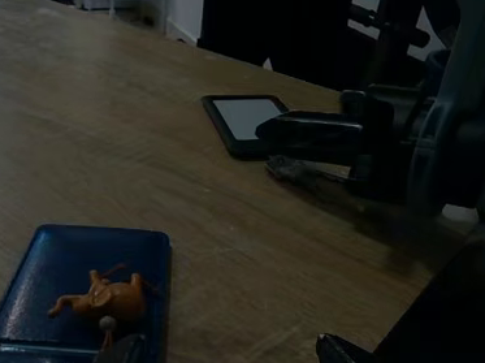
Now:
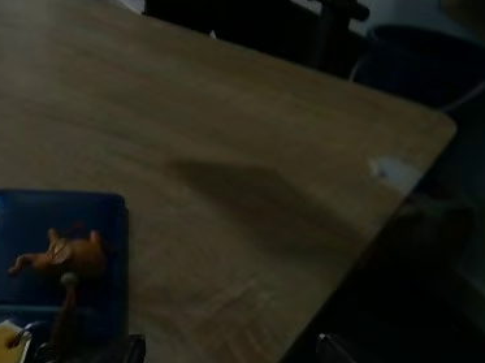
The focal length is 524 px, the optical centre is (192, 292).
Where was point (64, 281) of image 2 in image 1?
[102, 325]
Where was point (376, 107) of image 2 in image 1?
hidden
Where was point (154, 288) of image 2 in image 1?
[193, 331]
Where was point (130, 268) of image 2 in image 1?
[171, 310]
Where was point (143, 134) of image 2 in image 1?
[191, 169]
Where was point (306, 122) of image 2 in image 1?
hidden
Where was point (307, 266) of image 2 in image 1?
[354, 312]
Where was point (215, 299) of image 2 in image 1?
[256, 346]
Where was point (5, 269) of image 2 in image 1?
[47, 309]
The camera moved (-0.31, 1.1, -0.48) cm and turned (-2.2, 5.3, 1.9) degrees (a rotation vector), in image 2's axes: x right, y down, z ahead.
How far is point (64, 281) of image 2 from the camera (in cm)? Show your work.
Match in image 1: (102, 325)
Lens distortion: small
Without the rotation = (102, 325) rotated by (2.2, -5.3, -1.9) degrees = (52, 309)
Parallax in y = 309 - 281 = 28 px
Pixels from centre = 309 - 292 = 17 px
Depth = (focal length · move down - pixels from centre · move ahead) / parallax = (524 · 1.1 - 17 · (-0.48)) / 28 = (576.4 - (-8.16)) / 28 = 584.56 / 28 = 20.9 cm
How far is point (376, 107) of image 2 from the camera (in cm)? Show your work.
Match in image 1: hidden, so can't triangulate
Depth by eye ≈ 43.5 cm
